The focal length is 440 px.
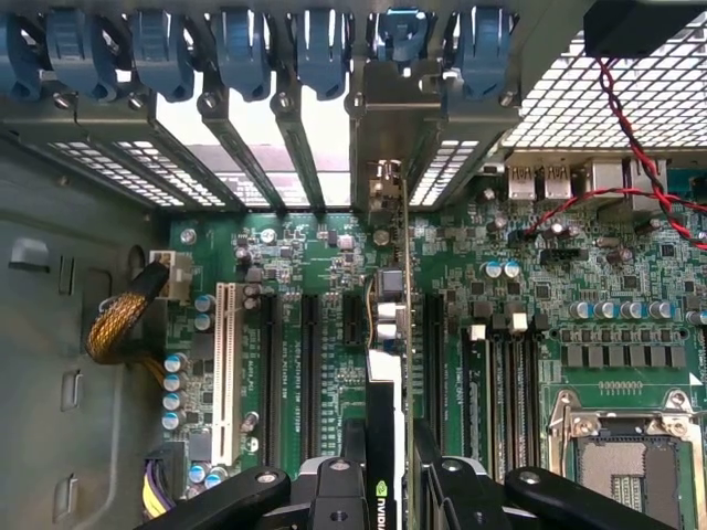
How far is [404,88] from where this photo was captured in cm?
11.9

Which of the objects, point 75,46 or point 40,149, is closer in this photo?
point 75,46

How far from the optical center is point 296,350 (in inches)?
8.69

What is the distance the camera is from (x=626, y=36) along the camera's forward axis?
95 mm

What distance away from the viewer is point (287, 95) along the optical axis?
11.8 cm

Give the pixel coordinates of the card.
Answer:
[404,332]

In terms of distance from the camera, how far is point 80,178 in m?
0.165

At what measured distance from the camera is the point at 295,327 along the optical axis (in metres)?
0.222

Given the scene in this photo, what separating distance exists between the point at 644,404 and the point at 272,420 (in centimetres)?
18.7

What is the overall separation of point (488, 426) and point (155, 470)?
15.7cm

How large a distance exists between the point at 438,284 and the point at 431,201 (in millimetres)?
43

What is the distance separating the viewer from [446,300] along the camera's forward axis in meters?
0.223

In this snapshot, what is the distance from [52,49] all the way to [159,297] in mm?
121

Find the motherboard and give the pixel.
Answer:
(619, 288)

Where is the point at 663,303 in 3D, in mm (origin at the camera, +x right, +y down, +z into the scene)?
(157, 17, 217)

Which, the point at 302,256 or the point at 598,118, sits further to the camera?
the point at 302,256

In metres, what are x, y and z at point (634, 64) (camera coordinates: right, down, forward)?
(0.084, -0.061, 0.128)

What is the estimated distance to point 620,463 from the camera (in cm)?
21.2
